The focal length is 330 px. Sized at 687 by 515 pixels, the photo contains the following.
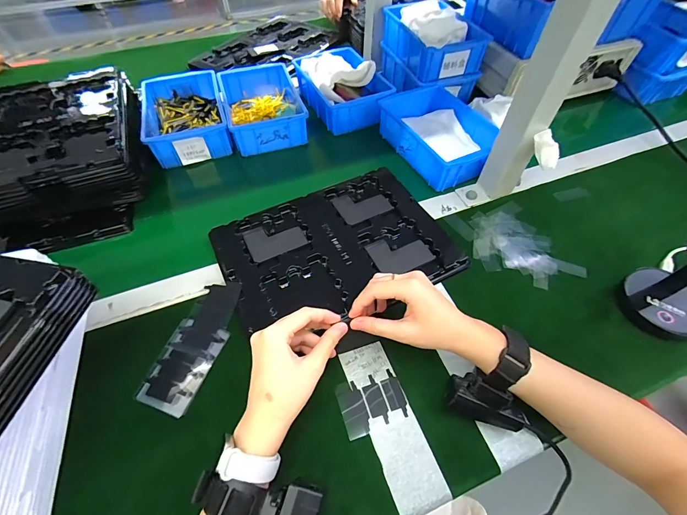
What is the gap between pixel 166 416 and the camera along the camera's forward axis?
34.6cm

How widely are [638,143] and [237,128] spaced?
2.892 ft

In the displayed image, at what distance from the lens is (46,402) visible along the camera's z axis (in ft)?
1.08

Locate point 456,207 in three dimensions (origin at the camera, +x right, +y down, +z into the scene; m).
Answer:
(0.179, -0.080, 0.523)

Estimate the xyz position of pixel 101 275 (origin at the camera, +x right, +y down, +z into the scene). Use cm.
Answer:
(-43.5, 3.4, 59.2)

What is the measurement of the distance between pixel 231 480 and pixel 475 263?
379mm

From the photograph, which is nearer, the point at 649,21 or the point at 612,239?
the point at 612,239

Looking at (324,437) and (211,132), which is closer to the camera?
(324,437)

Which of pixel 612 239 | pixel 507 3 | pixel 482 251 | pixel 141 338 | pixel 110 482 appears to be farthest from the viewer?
pixel 507 3

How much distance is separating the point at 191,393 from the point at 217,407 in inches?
1.35

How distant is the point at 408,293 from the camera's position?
31.3cm

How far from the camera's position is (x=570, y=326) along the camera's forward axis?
43.1 centimetres

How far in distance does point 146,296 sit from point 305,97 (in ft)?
1.61

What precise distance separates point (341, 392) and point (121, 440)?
227 mm

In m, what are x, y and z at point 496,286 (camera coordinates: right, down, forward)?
(0.208, 0.040, 0.447)

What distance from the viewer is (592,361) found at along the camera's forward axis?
1.386 ft

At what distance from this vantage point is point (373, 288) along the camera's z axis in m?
0.33

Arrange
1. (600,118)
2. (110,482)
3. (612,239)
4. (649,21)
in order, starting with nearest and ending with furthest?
(110,482)
(612,239)
(649,21)
(600,118)

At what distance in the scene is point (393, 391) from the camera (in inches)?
14.24

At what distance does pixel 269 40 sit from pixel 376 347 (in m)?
0.86

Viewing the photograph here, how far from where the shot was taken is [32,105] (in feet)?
1.86

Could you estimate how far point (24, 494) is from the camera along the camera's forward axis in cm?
28.5

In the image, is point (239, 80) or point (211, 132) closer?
point (211, 132)
